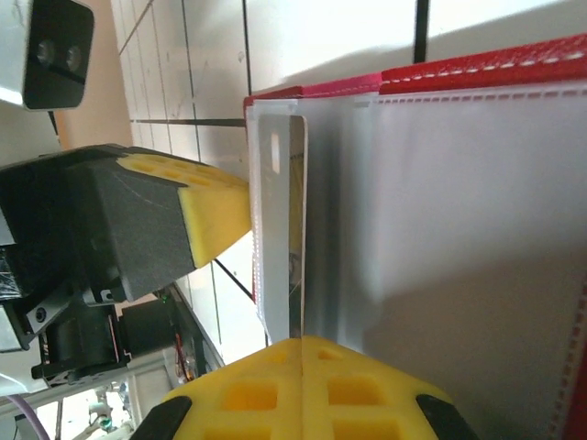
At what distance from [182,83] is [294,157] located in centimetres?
20.0

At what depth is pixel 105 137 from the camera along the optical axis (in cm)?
63.5

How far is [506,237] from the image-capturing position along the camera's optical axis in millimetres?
69

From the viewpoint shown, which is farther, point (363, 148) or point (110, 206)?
point (110, 206)

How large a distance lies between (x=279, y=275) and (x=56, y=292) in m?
0.094

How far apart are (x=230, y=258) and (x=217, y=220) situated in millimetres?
93

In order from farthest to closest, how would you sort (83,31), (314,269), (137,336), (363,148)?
(137,336), (83,31), (314,269), (363,148)

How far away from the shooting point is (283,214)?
0.114m

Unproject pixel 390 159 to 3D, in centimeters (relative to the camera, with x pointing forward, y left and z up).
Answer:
(8.8, -2.3, 1.5)

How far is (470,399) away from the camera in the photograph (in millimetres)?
82

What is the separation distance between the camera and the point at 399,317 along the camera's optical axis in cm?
9.6

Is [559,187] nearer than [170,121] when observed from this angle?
Yes

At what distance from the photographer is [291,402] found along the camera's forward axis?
0.201 feet

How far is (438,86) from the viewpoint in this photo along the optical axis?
0.073m

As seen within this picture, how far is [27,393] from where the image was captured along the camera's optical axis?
1.192 ft

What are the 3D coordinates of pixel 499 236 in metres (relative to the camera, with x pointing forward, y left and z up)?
(0.070, -0.040, -0.002)

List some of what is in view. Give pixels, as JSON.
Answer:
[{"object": "see-through sleeve leaf", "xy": [275, 229]}]
